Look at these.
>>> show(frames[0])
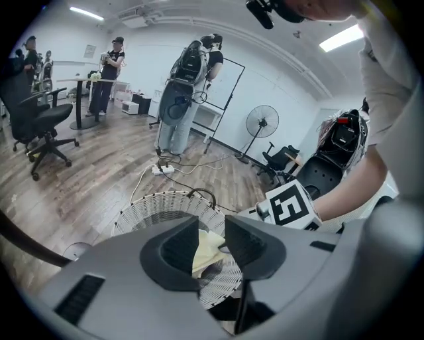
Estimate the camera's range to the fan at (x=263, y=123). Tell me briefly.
The camera is 2.00 metres from the fan at (x=263, y=123).

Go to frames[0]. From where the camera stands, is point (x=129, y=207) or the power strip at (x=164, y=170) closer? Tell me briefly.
point (x=129, y=207)

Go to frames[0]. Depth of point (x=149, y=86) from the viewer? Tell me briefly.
Point (x=149, y=86) sits about 2.08 metres away.

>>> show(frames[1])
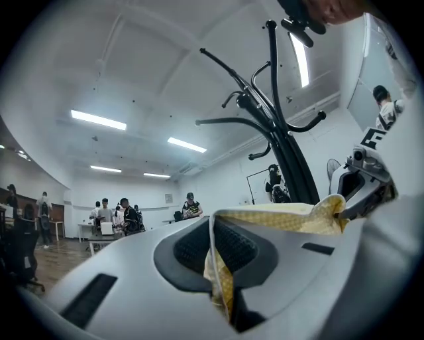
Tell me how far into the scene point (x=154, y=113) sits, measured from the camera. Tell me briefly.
Roughly 2.32 metres.

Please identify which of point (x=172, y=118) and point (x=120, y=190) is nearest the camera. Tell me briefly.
Point (x=172, y=118) is closer.

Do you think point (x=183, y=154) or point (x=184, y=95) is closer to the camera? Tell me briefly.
Point (x=184, y=95) is nearer.

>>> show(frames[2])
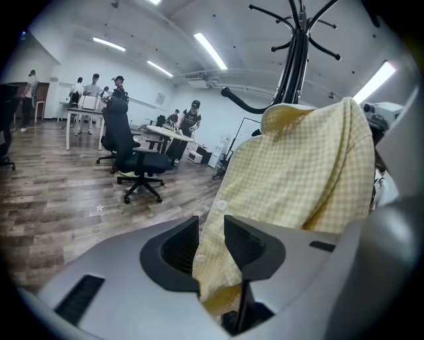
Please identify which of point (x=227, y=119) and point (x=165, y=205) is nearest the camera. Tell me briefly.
Point (x=165, y=205) is nearer the lens.

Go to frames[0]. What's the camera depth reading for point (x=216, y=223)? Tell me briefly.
That's 0.40 metres.

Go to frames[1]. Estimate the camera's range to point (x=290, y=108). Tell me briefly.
2.29 metres.

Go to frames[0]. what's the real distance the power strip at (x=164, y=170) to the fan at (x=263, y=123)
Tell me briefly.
I'd say 2.22 metres.

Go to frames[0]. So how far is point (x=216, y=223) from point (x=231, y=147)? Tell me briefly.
Estimated: 2.57 metres.

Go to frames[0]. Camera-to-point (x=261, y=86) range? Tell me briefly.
Its depth is about 1.93 metres.

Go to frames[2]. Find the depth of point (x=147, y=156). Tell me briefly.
1.08 metres from the camera.

